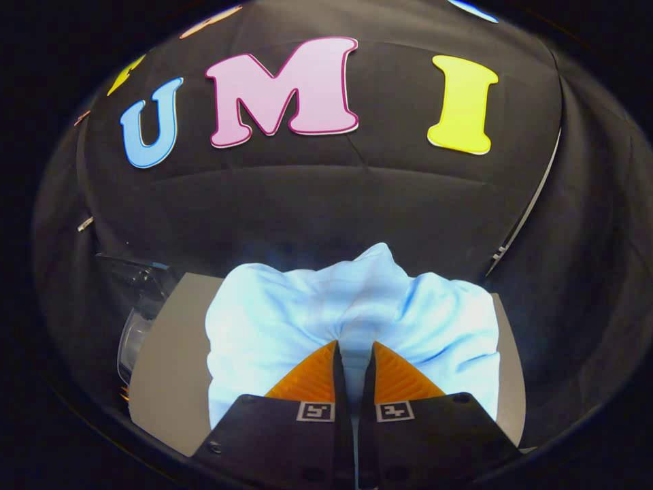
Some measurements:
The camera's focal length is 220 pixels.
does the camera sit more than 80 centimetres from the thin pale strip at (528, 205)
nope

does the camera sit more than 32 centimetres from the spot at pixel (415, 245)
yep

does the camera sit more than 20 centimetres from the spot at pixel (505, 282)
yep

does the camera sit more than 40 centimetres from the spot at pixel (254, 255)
yep

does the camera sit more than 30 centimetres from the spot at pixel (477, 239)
yep

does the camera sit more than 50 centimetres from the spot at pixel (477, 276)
yep

